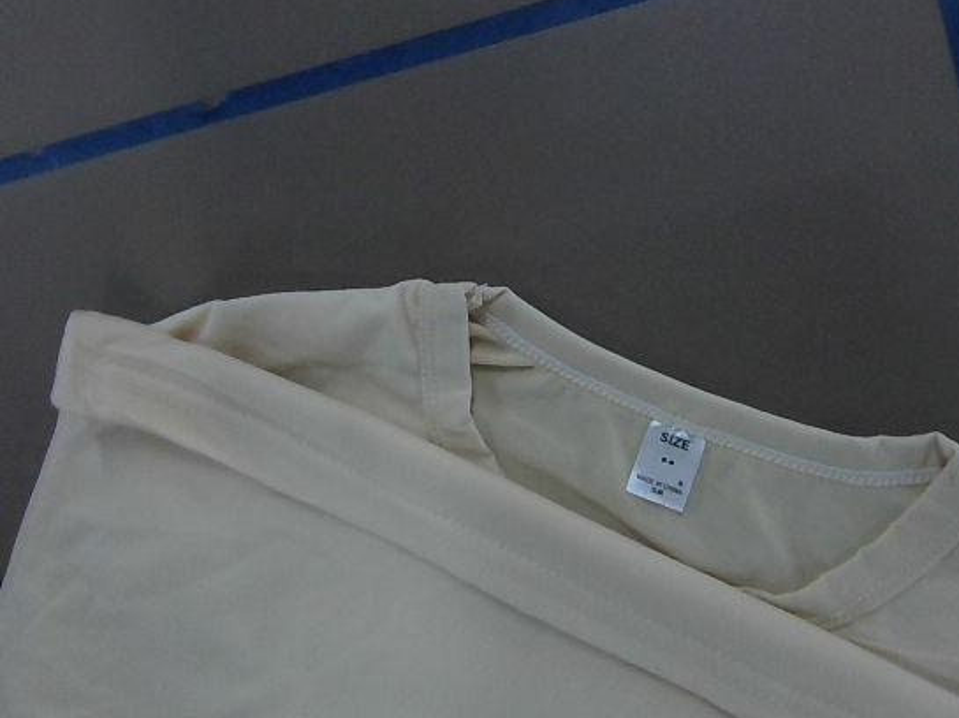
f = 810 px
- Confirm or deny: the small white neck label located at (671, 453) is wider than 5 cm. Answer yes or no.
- No.
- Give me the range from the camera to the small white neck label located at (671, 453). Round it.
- 28 cm.
